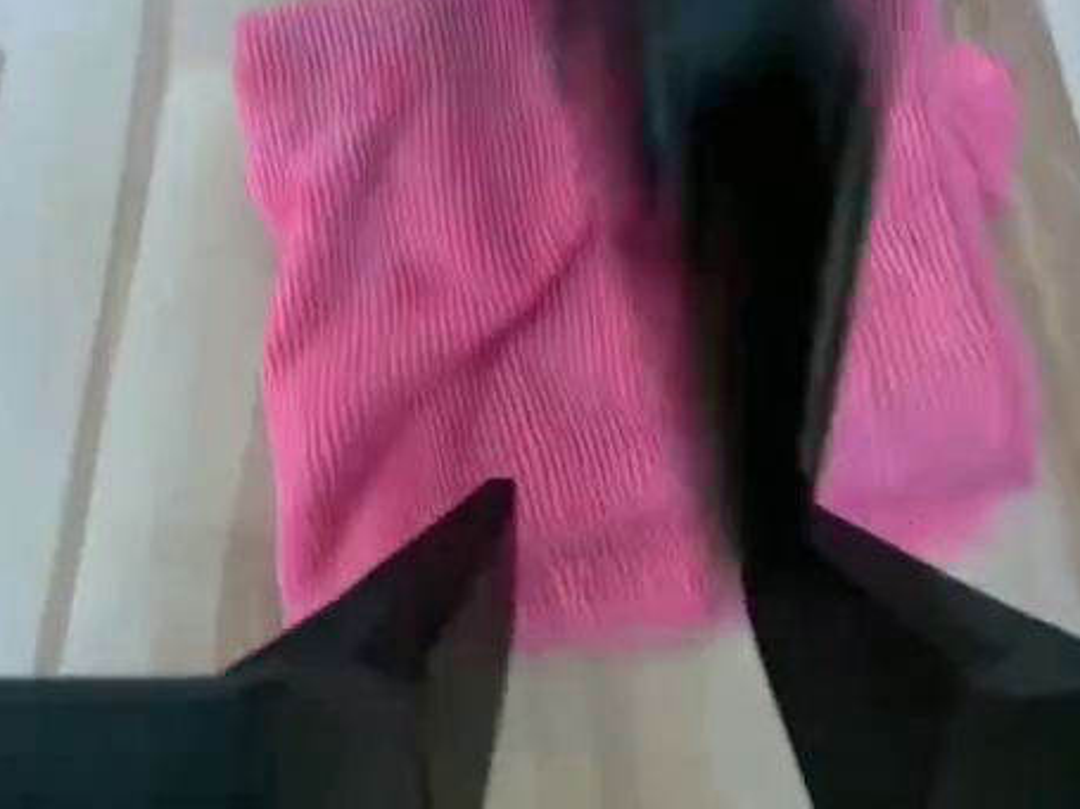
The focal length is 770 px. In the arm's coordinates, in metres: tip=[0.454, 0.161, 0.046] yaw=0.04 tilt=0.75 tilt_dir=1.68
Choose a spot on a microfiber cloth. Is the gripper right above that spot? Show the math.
Microfiber cloth: at (480, 349)
Where the gripper would land: (632, 559)
Error right in the picture ≈ -0.028 m
Error up in the picture ≈ 0.039 m
Picture right, in the arm's axes = (cos(yaw), sin(yaw)) = (cos(0.04), sin(0.04)) = (0.999, 0.040)
Picture up, in the arm's axes = (-sin(yaw), cos(yaw)) = (-0.040, 0.999)
Move = error right × picture right + error up × picture up = -0.028 × (0.999, 0.040) + 0.039 × (-0.040, 0.999) = (-0.030, 0.038) m
New position = tip + move = (0.454, 0.161) + (-0.030, 0.038) = (0.424, 0.199) m
Distance to move = √((-0.030)² + 0.038²) = 0.048 m
Lined up (within 0.02 m)? 0.048 ≥ 0.02, so no
